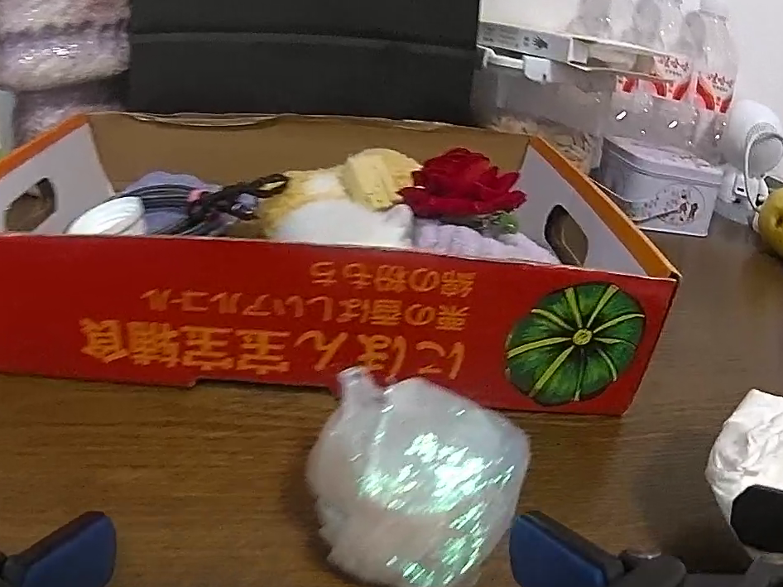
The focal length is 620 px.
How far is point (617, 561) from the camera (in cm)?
9.9
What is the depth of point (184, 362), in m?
0.243
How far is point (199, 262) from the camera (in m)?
0.214
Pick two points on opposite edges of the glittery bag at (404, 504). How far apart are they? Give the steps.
Real size ≈ 5.6 cm
Edges: (376, 583), (447, 390)
Apparent size = √((447 − 376)² + (583 − 390)²) = 206 px
